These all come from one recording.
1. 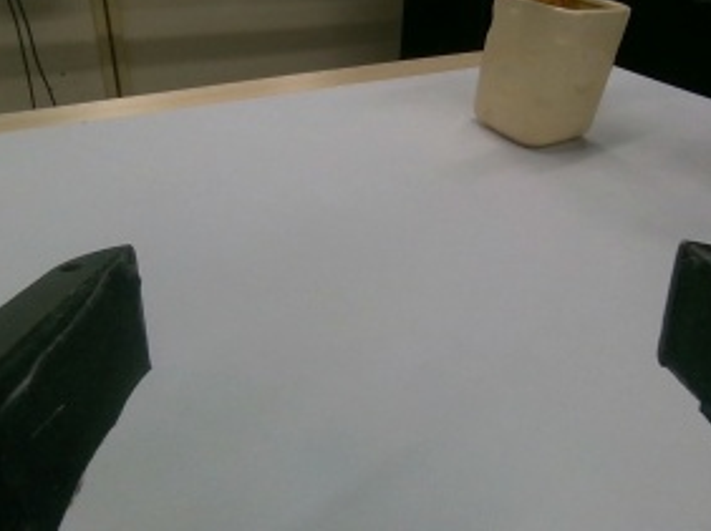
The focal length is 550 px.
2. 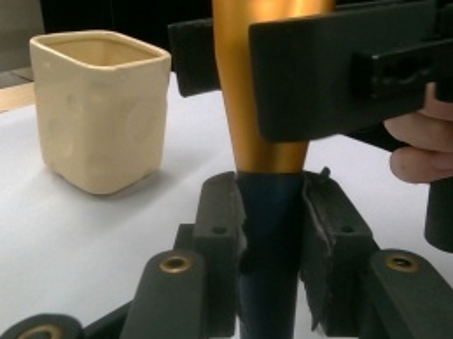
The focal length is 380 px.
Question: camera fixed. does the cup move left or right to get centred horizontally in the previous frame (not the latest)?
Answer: left

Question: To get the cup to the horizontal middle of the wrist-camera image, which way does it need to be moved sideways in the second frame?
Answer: right

